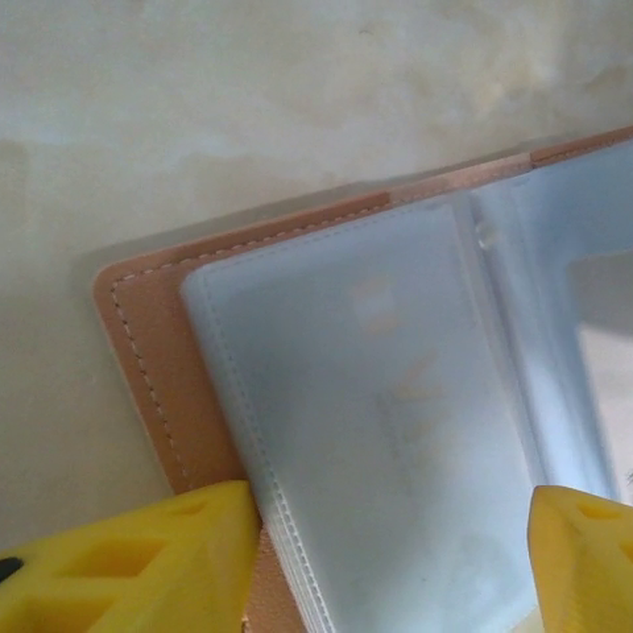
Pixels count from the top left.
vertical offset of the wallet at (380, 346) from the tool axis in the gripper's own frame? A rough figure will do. 0.02 m up
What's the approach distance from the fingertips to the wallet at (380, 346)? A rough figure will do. 0.02 m
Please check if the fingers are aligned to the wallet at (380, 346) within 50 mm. Yes
